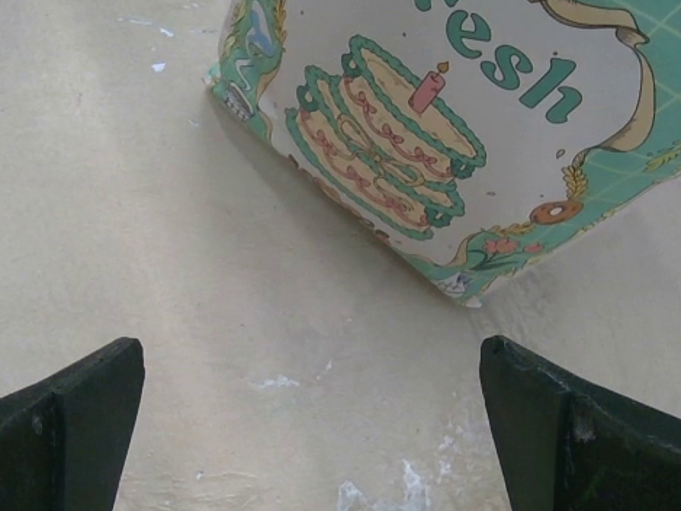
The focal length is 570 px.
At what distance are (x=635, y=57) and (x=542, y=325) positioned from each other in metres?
0.236

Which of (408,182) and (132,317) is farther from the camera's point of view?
(132,317)

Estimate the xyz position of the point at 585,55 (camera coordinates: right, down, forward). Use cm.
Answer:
(6.8, -5.5, 16.4)

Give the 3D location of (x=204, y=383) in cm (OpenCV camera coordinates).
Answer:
(-7.2, 6.8, 29.5)

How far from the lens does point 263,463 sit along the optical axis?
29.6 cm

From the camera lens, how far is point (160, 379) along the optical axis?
288 mm

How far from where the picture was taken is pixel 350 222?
0.339 m

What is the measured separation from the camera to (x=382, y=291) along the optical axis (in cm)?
33.7

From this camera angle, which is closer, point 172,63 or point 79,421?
point 79,421

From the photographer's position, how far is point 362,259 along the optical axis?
0.337 meters

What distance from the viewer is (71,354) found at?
277 millimetres

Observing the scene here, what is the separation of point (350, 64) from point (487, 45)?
0.203 feet

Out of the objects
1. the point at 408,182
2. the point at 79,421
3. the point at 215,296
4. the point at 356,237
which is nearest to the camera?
the point at 79,421

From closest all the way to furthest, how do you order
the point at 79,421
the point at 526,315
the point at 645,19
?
1. the point at 79,421
2. the point at 645,19
3. the point at 526,315

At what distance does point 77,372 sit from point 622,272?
1.227ft

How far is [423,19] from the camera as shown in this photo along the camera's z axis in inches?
7.40

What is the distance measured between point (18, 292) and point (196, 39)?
17.2 centimetres

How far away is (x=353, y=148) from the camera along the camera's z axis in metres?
0.257

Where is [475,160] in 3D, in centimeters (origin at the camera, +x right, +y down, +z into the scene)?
(5.0, -3.5, 21.8)

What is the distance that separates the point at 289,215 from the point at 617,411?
0.822 feet

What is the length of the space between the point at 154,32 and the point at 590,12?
24.9 centimetres

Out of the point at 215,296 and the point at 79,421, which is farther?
the point at 215,296

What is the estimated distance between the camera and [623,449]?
0.266 ft
